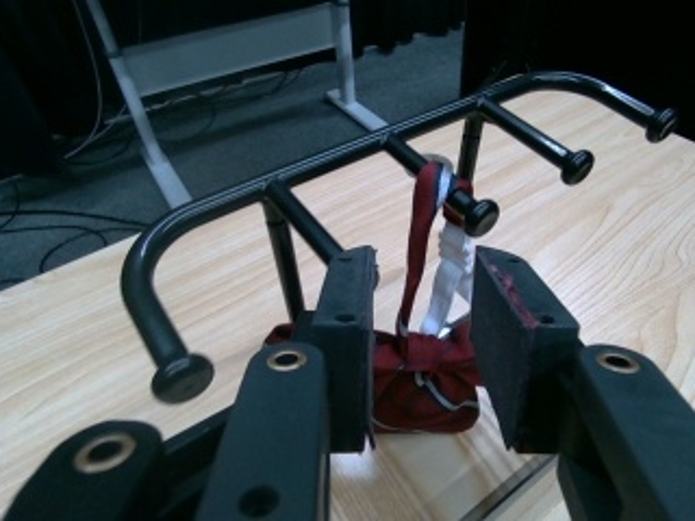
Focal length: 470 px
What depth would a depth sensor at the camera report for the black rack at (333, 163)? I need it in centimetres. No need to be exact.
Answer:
16
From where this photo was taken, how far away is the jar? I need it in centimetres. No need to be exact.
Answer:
Not in the image.
